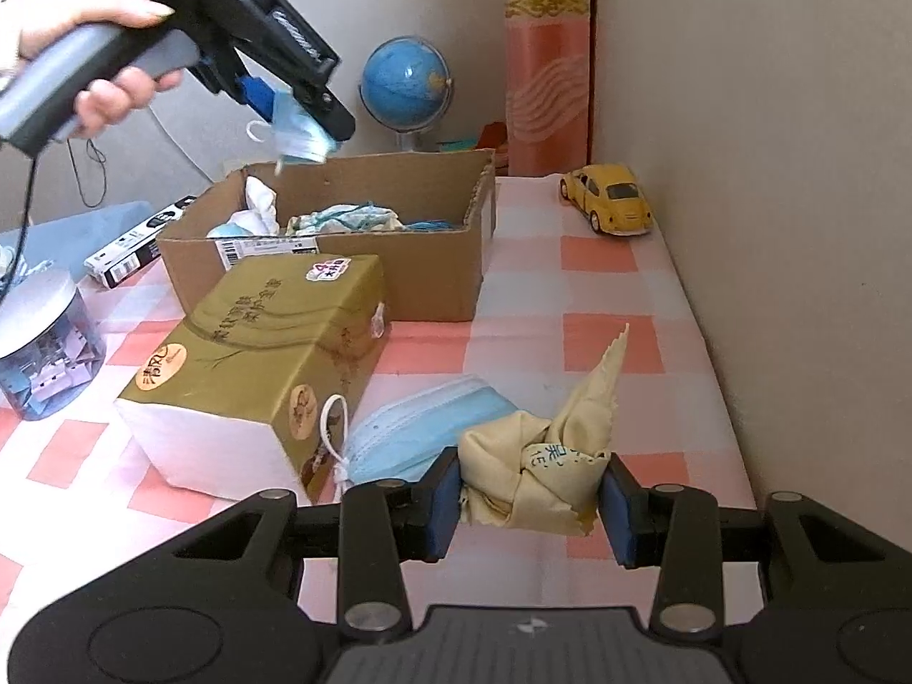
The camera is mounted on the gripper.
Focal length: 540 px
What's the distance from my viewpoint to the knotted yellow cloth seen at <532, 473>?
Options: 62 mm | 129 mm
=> 129 mm
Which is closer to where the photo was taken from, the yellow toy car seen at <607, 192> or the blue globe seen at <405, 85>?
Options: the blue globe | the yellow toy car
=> the yellow toy car
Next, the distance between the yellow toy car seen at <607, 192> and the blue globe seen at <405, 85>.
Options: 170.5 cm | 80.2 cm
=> 80.2 cm
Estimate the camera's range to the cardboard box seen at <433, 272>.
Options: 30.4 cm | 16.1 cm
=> 30.4 cm
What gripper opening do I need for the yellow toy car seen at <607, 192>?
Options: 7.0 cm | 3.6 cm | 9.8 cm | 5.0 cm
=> 5.0 cm
